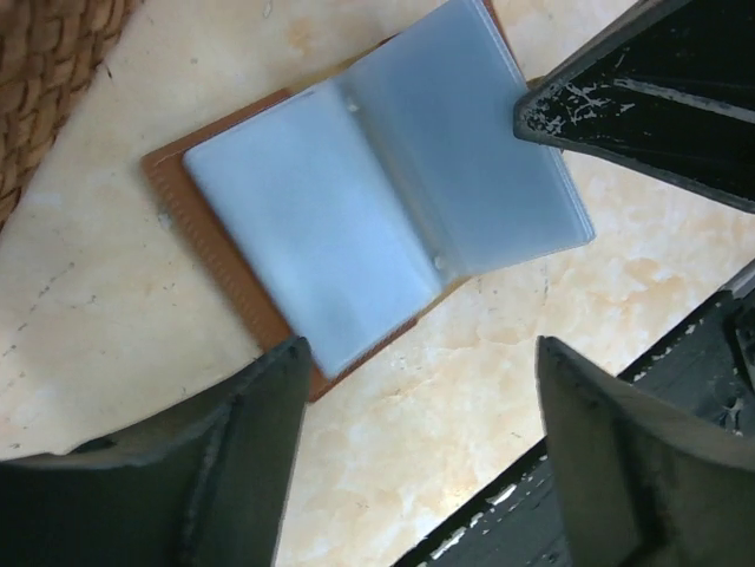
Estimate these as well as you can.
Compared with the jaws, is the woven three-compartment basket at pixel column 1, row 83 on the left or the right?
left
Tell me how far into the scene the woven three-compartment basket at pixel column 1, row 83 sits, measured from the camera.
around 10.7 centimeters
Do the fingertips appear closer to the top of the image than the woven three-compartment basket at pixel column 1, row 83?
no
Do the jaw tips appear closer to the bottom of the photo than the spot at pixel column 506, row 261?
yes
